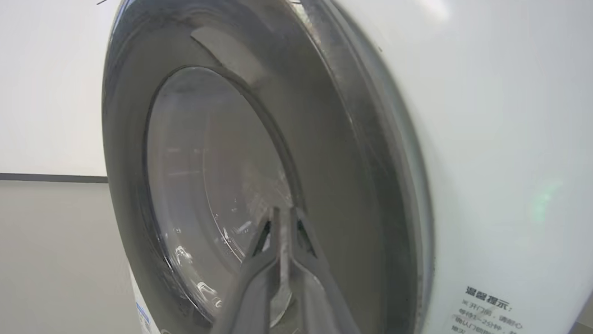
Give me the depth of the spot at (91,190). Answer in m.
1.239 m.

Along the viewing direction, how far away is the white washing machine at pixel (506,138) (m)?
0.123 m.

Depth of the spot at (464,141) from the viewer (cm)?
13.3 cm.

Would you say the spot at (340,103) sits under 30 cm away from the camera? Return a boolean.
True

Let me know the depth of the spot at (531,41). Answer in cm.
11.1 cm.

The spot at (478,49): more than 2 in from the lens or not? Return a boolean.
True

